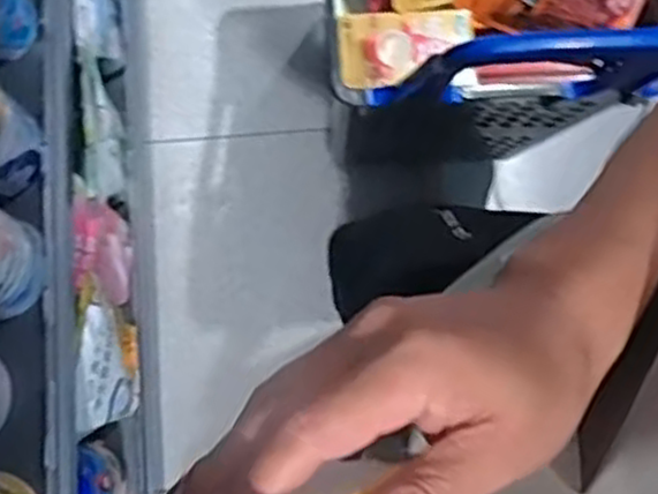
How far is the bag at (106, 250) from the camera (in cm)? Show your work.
Opposite edges: (103, 201), (108, 303)
Physical span ≈ 14.9 cm
Span in pixels = √((108 - 103)² + (303 - 201)²) = 102 px
Focal length ≈ 830 px
Distance = focal length × physical span / span in pixels = 830 × 14.9 / 102 = 121.2 cm
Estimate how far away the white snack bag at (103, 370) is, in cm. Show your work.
Opposite edges: (90, 302), (90, 435)
Physical span ≈ 18.6 cm
Span in pixels = 435 - 302 = 133 px
Distance = focal length × physical span / span in pixels = 830 × 18.6 / 133 = 116.1 cm
